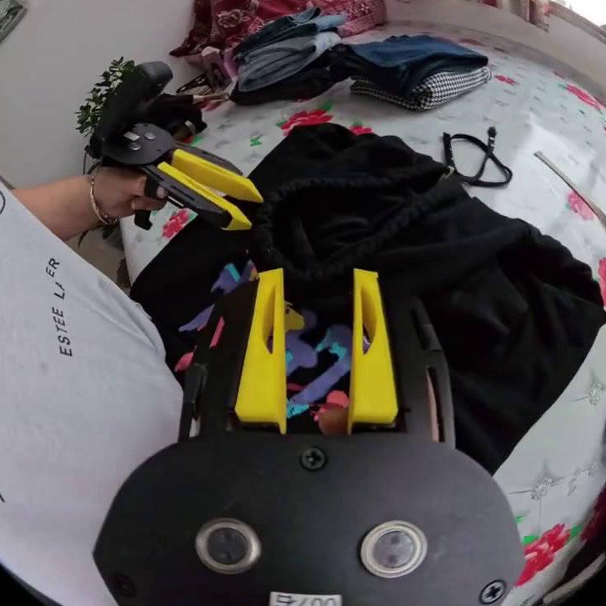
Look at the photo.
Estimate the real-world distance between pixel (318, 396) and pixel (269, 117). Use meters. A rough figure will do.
roughly 0.85 metres

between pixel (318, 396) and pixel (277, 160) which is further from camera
pixel (277, 160)

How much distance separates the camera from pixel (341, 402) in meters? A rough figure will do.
roughly 0.29 metres

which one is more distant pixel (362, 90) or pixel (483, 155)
pixel (362, 90)

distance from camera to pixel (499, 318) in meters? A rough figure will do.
roughly 0.24 metres

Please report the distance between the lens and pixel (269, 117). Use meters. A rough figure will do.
roughly 0.65 metres

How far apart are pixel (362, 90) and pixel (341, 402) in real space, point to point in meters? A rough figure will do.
roughly 0.85 metres

